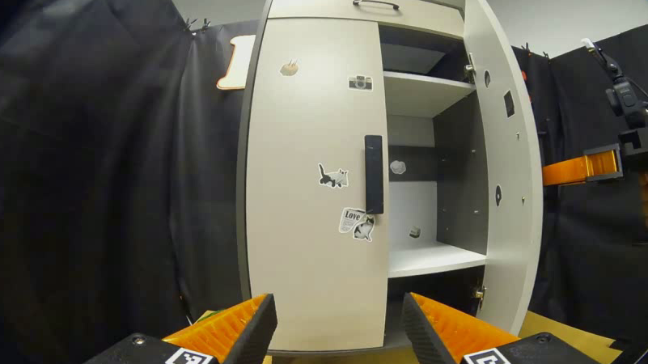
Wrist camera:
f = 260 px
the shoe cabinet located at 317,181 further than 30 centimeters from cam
Yes

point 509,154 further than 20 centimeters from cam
Yes

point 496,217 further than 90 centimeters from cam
No

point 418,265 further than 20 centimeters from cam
Yes

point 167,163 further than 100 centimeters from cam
No

